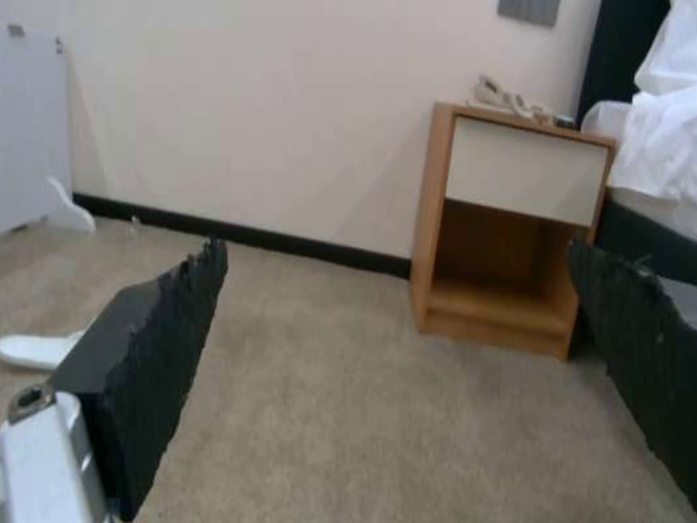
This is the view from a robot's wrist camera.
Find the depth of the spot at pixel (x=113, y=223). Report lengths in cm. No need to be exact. Looks like 137 cm.
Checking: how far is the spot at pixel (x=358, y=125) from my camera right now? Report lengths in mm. It's 1297 mm away.
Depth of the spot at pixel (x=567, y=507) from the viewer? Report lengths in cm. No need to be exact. It's 68 cm away.
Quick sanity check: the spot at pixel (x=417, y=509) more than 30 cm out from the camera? Yep
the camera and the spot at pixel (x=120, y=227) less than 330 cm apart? Yep
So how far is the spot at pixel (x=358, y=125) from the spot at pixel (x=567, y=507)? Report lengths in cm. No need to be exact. Roughly 94 cm in a straight line.
